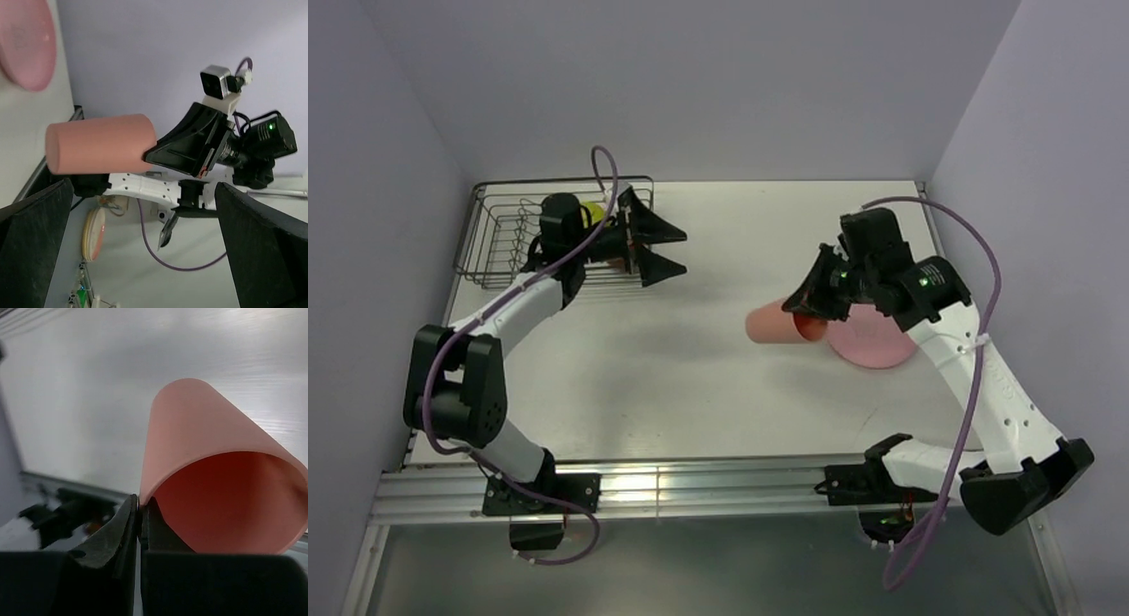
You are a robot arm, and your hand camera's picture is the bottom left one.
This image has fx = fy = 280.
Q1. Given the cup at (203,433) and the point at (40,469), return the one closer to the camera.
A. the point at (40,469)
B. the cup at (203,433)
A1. B

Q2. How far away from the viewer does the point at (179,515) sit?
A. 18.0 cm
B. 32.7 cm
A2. A

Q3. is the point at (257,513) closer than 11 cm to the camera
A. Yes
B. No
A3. B

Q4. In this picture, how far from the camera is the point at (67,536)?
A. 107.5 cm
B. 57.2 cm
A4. B

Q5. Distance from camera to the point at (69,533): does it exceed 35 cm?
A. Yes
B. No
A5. A

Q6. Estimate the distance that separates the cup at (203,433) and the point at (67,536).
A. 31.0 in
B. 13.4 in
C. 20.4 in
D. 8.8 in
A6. C

